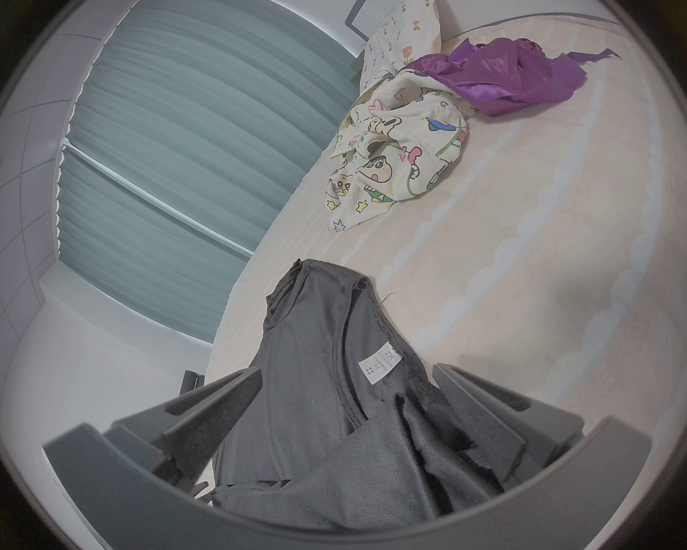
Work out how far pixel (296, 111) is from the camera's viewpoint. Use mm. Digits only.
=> 1078
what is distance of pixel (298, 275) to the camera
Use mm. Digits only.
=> 352
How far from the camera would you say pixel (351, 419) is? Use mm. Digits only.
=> 133
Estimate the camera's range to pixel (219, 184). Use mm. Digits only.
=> 1218
